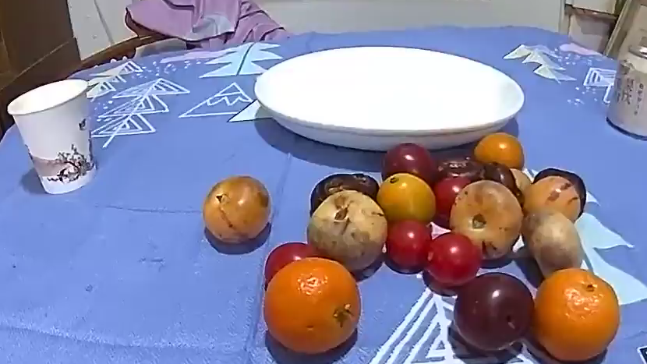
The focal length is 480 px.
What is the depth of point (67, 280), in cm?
28.0
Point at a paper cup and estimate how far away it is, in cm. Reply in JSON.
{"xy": [54, 136], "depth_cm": 33.8}
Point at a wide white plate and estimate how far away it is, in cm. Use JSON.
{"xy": [390, 103], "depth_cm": 46.6}
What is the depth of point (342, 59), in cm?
52.6
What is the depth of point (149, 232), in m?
0.32
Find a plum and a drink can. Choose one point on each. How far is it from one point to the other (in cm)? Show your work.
Plum: at (493, 313), depth: about 21.0 cm
Drink can: at (639, 93), depth: about 39.7 cm
Difference across the image: about 31.2 cm
Depth difference = 39.7 - 21.0 = 18.7 cm
Straight-line distance = sqrt(difference across the image^2 + depth difference^2) = sqrt(31.2^2 + 18.7^2) = 36.4 cm
